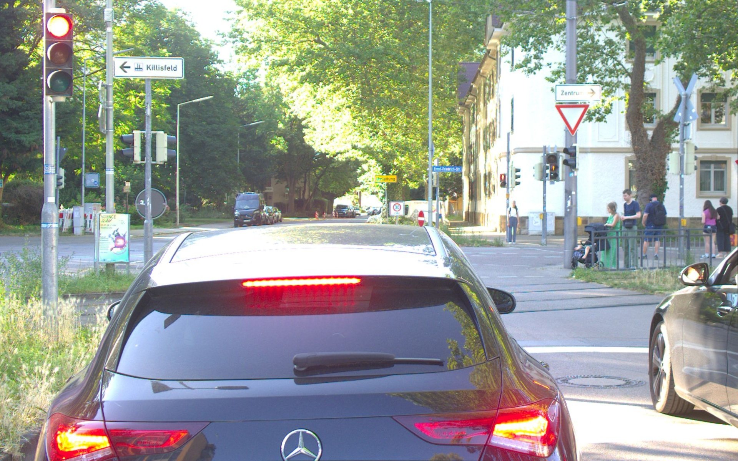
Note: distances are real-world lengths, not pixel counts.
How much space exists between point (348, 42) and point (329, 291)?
6071 cm

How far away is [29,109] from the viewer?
210ft

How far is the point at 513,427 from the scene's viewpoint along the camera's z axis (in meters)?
3.71

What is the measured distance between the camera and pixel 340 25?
63628mm

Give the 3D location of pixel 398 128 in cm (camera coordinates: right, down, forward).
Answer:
(161, -481, 6547)

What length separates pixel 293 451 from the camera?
3608mm

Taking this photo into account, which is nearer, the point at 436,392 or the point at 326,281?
the point at 436,392

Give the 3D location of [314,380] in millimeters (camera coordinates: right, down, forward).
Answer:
(-149, 440, 3768)

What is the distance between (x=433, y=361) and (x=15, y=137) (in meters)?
58.4

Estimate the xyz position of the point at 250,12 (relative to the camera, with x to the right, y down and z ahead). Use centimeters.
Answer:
(-586, -1065, 6619)

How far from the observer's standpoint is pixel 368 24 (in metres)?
61.4

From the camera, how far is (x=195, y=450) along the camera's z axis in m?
3.70

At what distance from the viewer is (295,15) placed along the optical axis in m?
70.5

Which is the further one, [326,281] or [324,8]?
[324,8]

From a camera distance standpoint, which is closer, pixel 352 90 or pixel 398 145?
pixel 398 145

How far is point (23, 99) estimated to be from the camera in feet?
191

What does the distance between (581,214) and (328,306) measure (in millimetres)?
55418

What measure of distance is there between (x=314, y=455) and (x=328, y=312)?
0.54 metres

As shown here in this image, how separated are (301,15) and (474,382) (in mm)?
59134

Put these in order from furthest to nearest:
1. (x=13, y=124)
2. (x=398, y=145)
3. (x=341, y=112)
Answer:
(x=341, y=112) > (x=398, y=145) > (x=13, y=124)

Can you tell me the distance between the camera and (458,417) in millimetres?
3651

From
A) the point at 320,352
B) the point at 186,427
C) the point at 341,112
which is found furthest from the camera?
the point at 341,112

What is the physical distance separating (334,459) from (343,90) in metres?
62.4
